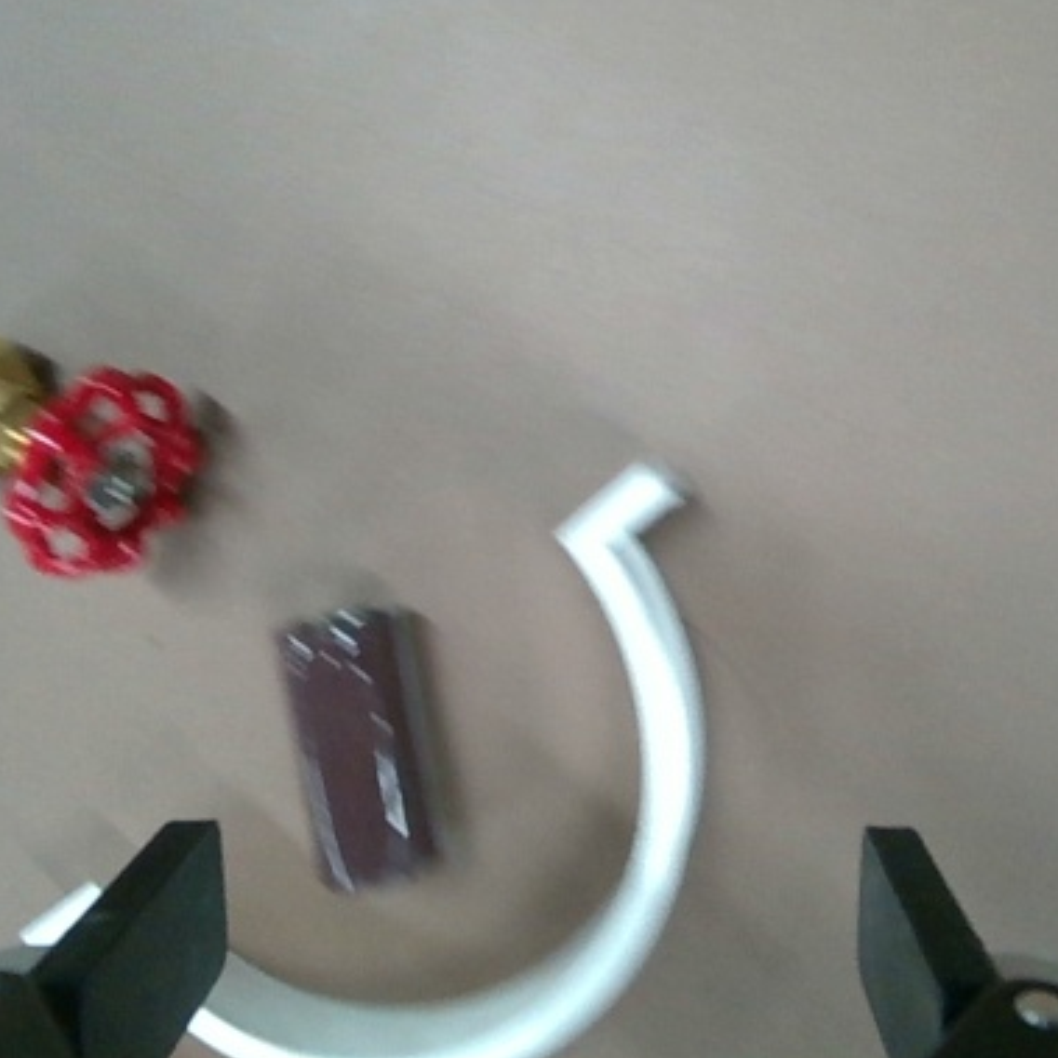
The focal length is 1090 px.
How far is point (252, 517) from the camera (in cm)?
27.5
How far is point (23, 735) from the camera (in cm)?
29.1
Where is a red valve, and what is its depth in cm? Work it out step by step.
Pixel: (113, 456)
Edges: (67, 577), (139, 374)
Span in pixels = sqrt((139 - 67)^2 + (577 - 374)^2) = 215 px
True span ≈ 4.9 cm
Depth = focal length * true span / span in pixels = 1090 * 4.9 / 215 = 24.8 cm
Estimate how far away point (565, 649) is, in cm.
26.2
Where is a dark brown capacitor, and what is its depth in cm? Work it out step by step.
Pixel: (350, 660)
Edges: (341, 609), (386, 879)
Span in pixels = sqrt((386 - 341)^2 + (879 - 609)^2) = 274 px
True span ≈ 6.3 cm
Depth = focal length * true span / span in pixels = 1090 * 6.3 / 274 = 25.1 cm
